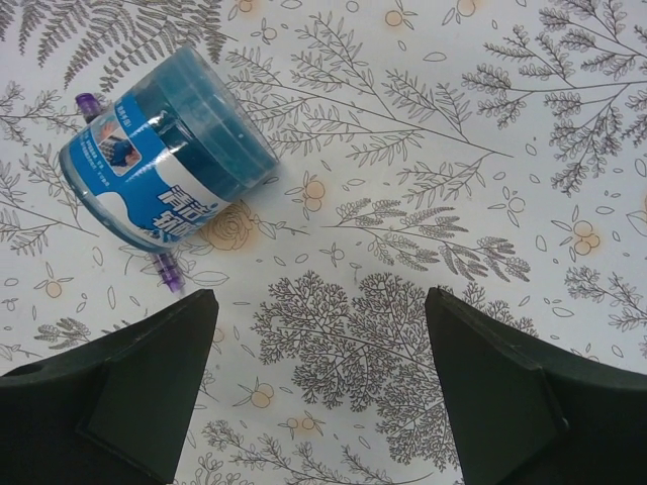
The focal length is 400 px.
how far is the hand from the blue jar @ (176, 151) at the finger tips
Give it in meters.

0.079 m

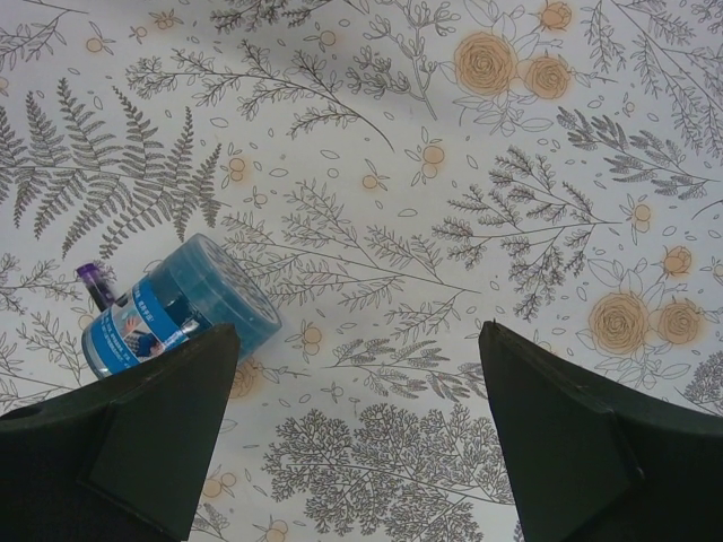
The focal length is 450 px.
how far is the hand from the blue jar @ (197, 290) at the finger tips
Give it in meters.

0.086 m

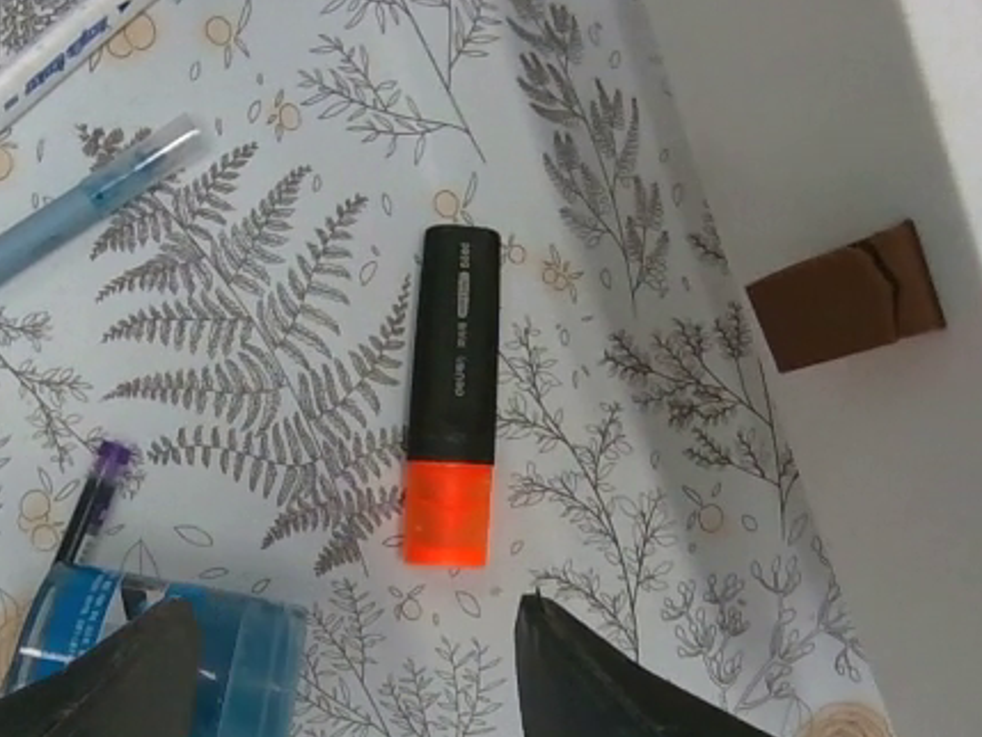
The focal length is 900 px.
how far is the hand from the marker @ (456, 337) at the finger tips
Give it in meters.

0.146 m

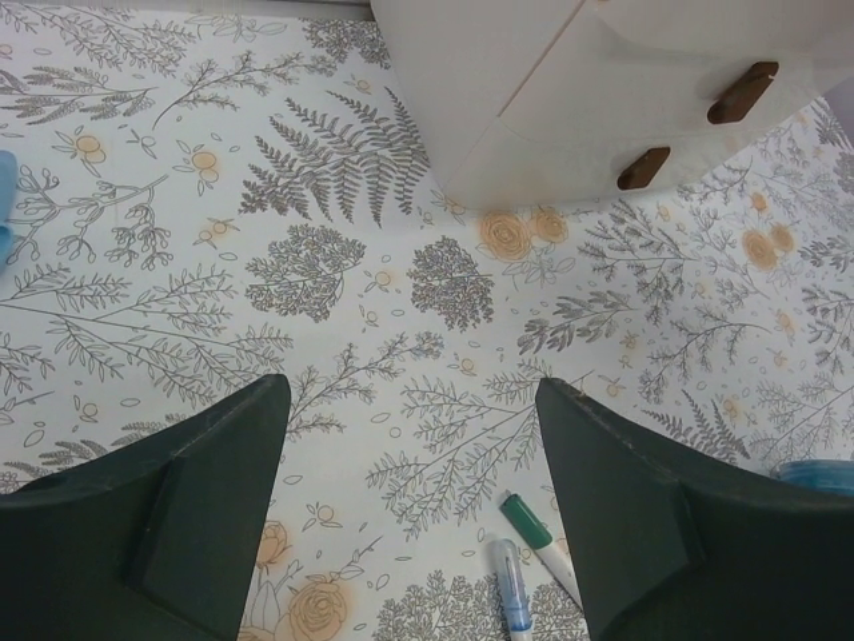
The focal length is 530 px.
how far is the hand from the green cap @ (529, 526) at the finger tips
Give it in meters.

0.179 m

